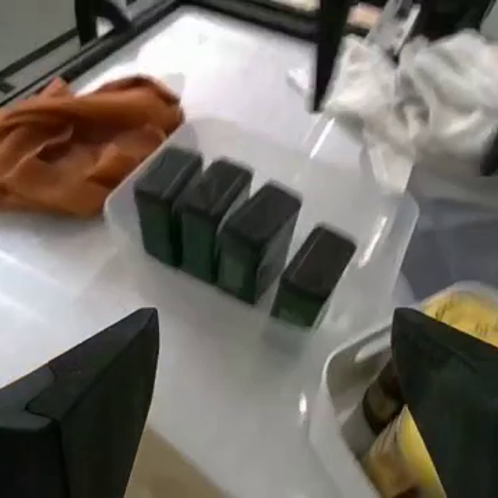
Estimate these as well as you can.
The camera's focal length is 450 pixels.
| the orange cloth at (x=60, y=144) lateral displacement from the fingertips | Left by 0.166 m |
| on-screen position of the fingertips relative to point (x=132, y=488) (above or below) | Above |
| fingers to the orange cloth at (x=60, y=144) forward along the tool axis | 0.296 m |
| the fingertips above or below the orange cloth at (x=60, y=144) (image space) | Below |
